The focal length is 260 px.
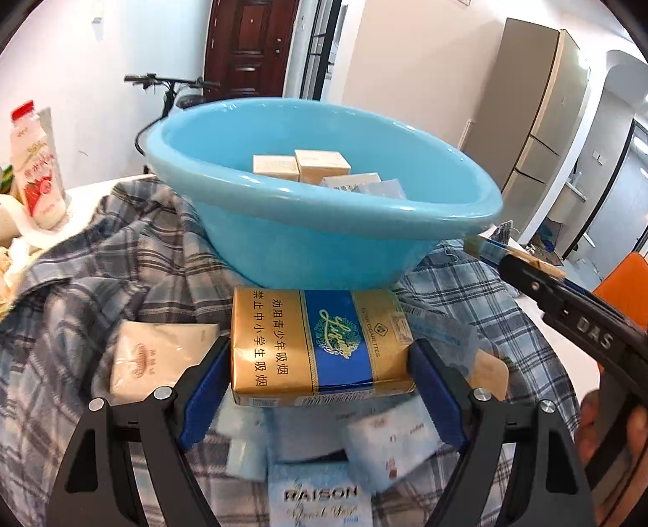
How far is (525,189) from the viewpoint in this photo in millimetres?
1242

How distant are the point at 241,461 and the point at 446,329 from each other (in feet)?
0.547

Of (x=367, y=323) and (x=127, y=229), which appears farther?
(x=127, y=229)

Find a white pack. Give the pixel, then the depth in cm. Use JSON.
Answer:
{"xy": [389, 449], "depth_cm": 10.2}

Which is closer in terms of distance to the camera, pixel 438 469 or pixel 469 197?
pixel 438 469

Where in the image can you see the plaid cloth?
[90,285]

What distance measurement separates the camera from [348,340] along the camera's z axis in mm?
109

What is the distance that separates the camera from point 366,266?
153 millimetres

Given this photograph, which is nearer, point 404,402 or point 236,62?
point 404,402

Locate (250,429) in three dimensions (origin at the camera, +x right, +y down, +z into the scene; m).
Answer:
(-0.041, 0.092, 0.118)

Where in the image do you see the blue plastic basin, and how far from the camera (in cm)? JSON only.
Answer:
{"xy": [305, 251], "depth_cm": 14.0}

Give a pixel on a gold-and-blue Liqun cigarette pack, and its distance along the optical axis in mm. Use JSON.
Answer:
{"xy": [322, 344], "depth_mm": 105}

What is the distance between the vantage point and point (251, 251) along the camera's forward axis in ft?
0.510

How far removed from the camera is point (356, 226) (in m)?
0.096

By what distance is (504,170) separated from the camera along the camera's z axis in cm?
122.9

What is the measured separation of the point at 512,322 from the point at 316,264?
246mm

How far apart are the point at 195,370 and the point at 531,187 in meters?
1.902

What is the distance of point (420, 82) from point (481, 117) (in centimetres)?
51.6

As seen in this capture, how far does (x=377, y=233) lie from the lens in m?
0.099

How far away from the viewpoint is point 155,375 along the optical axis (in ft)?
0.396

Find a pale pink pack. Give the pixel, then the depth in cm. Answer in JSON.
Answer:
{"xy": [154, 361], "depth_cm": 12.6}

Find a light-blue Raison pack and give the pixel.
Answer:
(322,504)

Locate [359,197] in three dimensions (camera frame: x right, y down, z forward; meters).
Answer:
(0.013, -0.025, 0.094)
